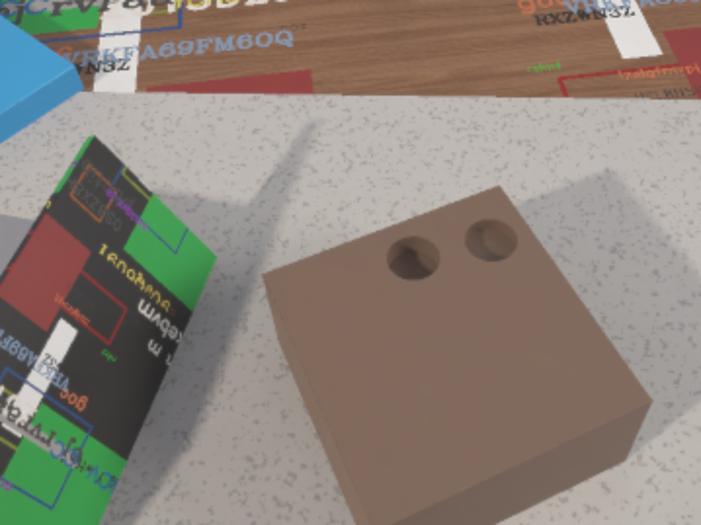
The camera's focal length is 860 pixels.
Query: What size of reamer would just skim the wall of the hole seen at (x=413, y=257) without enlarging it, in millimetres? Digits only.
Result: 21
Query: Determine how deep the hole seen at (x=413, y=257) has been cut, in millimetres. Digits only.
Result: 10
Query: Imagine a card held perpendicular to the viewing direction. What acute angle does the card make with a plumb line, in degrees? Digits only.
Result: 55
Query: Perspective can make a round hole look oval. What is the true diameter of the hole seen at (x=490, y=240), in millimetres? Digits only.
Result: 21
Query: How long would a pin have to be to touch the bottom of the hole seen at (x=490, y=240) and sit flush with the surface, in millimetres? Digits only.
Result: 7
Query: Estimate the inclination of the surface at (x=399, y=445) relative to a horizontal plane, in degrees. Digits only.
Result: 0
